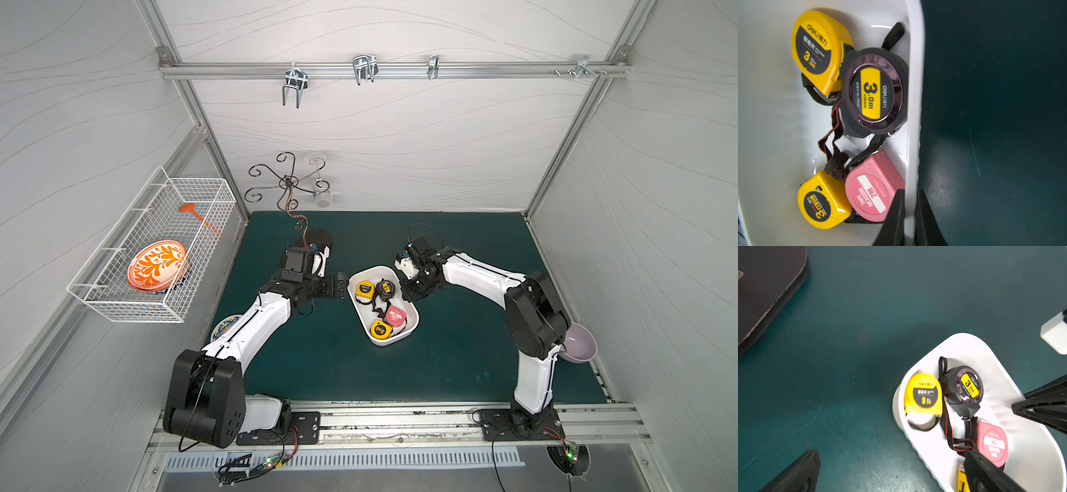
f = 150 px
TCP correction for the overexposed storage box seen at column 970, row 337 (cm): right 10, then up 4
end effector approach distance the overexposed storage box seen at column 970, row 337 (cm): 14
